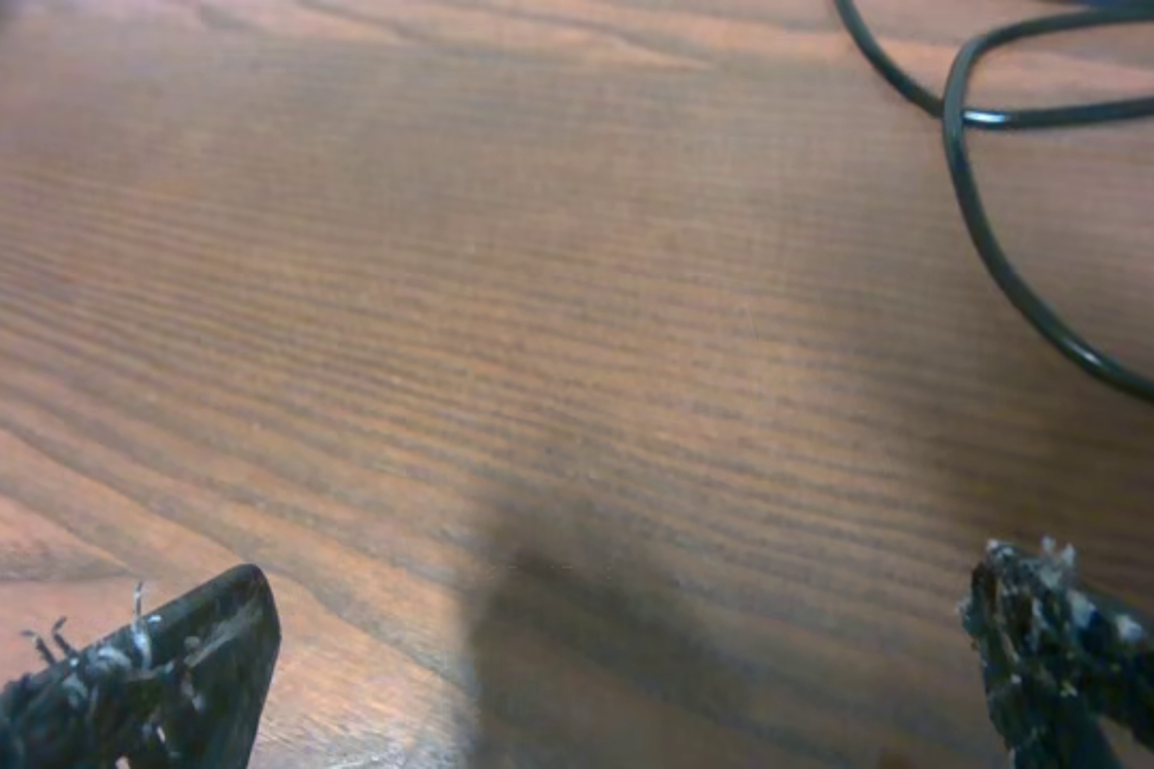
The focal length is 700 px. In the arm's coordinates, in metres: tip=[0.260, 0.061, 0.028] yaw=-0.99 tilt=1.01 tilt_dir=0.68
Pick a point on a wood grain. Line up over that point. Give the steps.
Wood grain: at (466, 308)
Going straight down, the gripper lands at: (634, 681)
Error right in the image: about -0.040 m
Error up in the image: about 0.086 m
Image right, in the arm's axes = (cos(yaw), sin(yaw)) = (cos(-0.99), sin(-0.99)) = (0.549, -0.836)
Image up, in the arm's axes = (-sin(yaw), cos(yaw)) = (0.836, 0.549)
Move = error right * image right + error up * image up = -0.040 * (0.549, -0.836) + 0.086 * (0.836, 0.549) = (0.050, 0.081) m
Target = tip + move = (0.260, 0.061) + (0.050, 0.081) = (0.310, 0.142) m
Length of the move = sqrt(0.050^2 + 0.081^2) = 0.095 m
Lined up before the move (within 0.02 m)? 0.095 >= 0.02, so no
